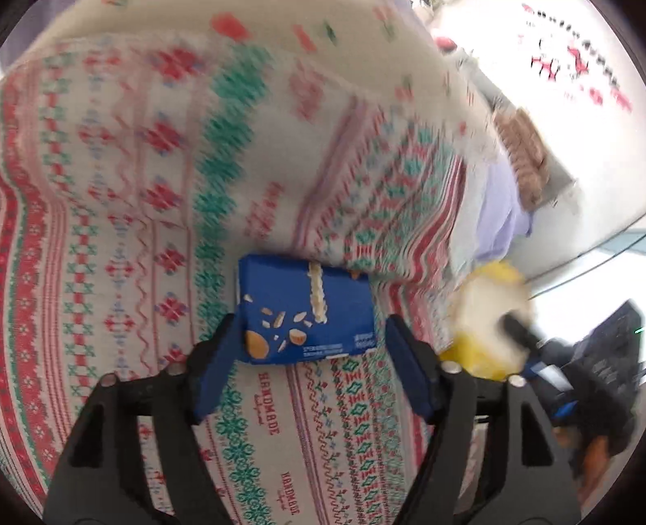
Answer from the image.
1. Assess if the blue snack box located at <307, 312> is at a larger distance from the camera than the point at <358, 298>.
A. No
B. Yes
A.
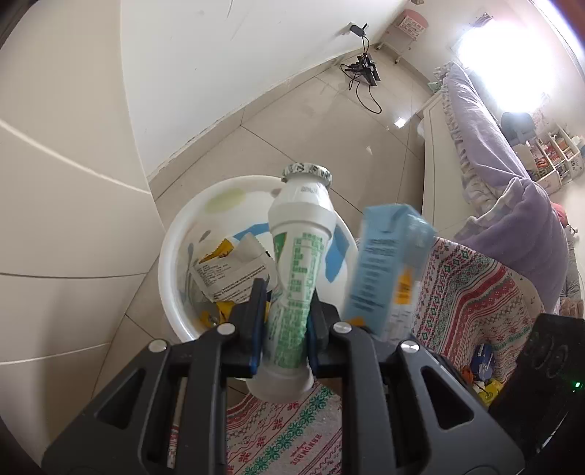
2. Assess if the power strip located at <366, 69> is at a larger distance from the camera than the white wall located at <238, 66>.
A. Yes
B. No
A.
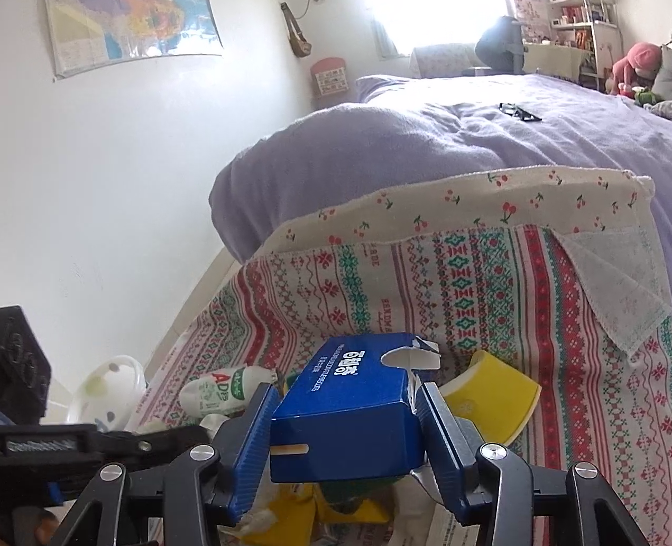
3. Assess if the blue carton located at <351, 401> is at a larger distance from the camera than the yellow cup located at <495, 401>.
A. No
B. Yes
A.
